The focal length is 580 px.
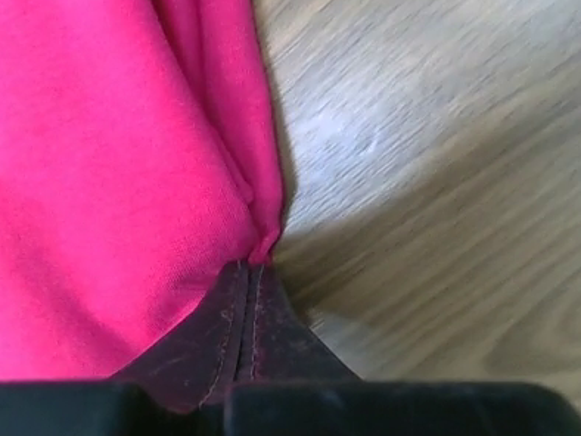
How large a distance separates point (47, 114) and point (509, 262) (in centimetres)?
11.4

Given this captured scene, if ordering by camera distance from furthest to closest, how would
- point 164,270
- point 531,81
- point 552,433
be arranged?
point 164,270, point 531,81, point 552,433

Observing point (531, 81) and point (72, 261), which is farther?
point (72, 261)

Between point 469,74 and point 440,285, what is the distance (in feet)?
0.156

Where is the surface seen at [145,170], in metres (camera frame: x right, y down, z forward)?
(-0.034, -0.011, 0.136)

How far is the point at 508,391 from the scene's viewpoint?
3.4 cm

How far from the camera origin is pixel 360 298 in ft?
0.468

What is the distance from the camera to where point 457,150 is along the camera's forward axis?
126 millimetres

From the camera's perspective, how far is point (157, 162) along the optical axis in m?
0.134

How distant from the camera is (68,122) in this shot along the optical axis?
139 mm

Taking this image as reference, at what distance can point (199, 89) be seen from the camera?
135mm

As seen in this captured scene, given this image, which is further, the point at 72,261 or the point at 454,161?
the point at 72,261

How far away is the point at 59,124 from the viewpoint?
0.139 m

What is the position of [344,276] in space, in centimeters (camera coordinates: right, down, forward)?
(1.3, 1.4, 14.3)

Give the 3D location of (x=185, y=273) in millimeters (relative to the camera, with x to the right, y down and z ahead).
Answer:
(-26, 13, 139)

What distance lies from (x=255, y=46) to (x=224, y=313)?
0.064 meters

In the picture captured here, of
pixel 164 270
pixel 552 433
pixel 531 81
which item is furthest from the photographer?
pixel 164 270

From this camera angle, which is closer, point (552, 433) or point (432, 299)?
point (552, 433)

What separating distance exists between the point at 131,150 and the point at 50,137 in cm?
2.3

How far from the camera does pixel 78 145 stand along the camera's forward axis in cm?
13.9

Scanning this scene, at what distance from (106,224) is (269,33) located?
0.061 metres

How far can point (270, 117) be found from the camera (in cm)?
13.6
